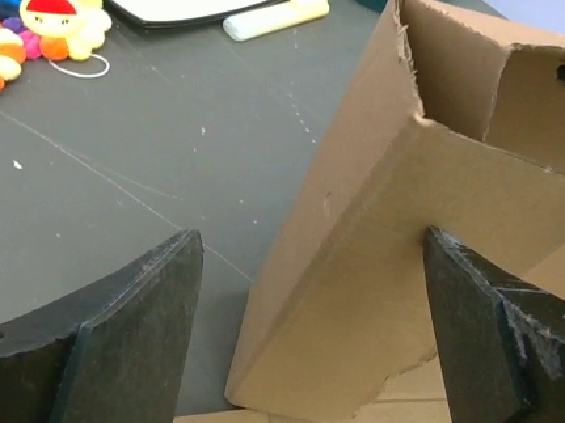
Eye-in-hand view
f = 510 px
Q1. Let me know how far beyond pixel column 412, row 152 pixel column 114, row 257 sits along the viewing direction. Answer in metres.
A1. 0.151 meters

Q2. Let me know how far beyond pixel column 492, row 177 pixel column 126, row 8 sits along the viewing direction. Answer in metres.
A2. 0.234 meters

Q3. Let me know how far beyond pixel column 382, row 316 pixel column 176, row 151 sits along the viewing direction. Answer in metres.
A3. 0.151 meters

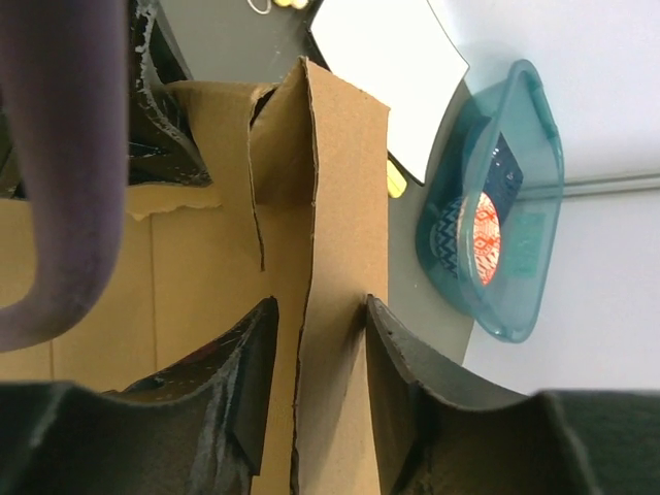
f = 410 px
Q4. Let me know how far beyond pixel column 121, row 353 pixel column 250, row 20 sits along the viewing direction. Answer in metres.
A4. 0.078 meters

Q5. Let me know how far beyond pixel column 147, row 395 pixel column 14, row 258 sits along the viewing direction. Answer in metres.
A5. 0.150 meters

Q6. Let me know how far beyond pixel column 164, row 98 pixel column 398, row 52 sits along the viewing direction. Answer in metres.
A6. 0.322 meters

